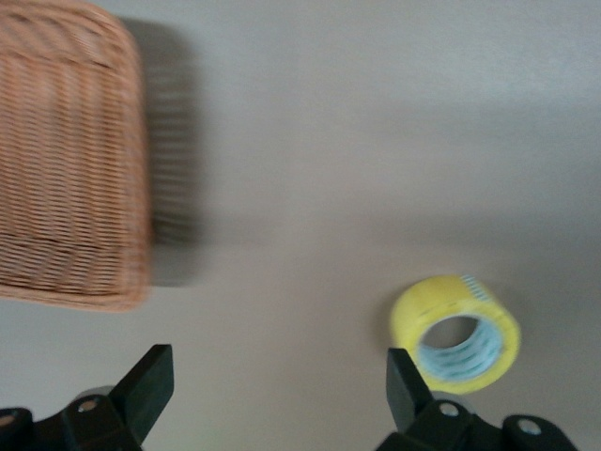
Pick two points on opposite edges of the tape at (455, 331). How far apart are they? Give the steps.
Actual size ≈ 12.4 cm
Edges: (416, 285), (494, 381)
Size in pixels = √((494 − 416)² + (381 − 285)²) = 124 px
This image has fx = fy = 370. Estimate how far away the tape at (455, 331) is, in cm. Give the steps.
Distance = focal length × actual size / size in pixels = 370 × 12.4 / 124 = 37.0 cm
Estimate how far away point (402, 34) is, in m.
0.297
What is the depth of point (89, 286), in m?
0.338
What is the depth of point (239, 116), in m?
0.324
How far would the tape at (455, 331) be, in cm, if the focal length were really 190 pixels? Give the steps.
Distance = focal length × actual size / size in pixels = 190 × 12.4 / 124 = 19.0 cm
